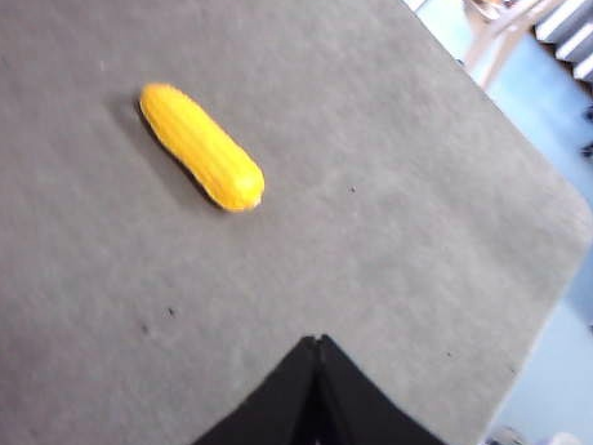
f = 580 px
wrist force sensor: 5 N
Compute the depth of the surface at (99, 181) in camera coordinates. Use a full sentence.
=> The surface at (99, 181) appears at a camera distance of 47.1 centimetres.
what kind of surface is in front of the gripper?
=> It's a plain grey tabletop with a rounded corner and a few dark specks.
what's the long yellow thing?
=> Looks like a corn cob or yellow squash
How far away does the surface at (58, 385) sit from the point where this was shot? Use a full sentence.
=> The distance from the camera to the surface at (58, 385) is 37.6 centimetres.
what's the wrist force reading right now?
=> The wrist force sensor reads 5 N.
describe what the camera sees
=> A single yellow, vegetable-like object lies on a grey table, with a dark gripper tip at the bottom and a blurry blue floor off to the right.
Given the surface at (349, 394) and the surface at (71, 212), return the one closer to the camera. Use a full sentence.
=> Measured from the camera, the closer of the surface at (349, 394) and the surface at (71, 212) is the surface at (349, 394).
I want the one farther from the camera, the corn cob at (200, 146) or the surface at (530, 258). Use a full sentence.
=> Comparing the surface at (530, 258) and the corn cob at (200, 146), the more distant object is the surface at (530, 258).
